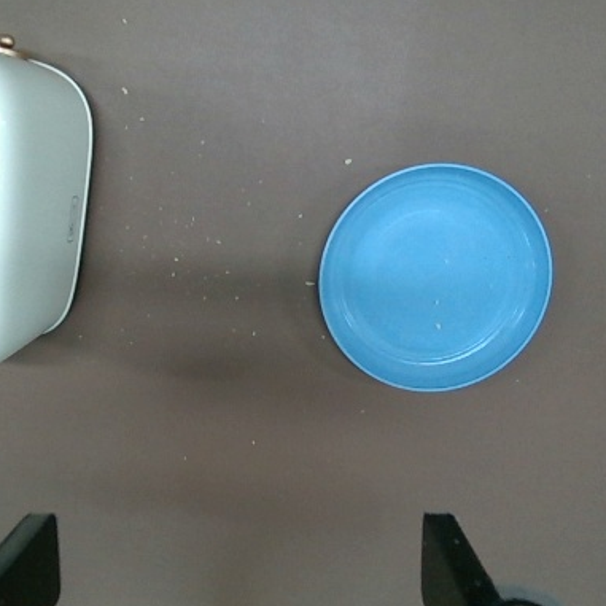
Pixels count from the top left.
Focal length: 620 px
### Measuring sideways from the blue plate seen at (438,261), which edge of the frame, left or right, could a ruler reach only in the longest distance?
left

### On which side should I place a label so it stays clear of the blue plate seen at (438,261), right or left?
left

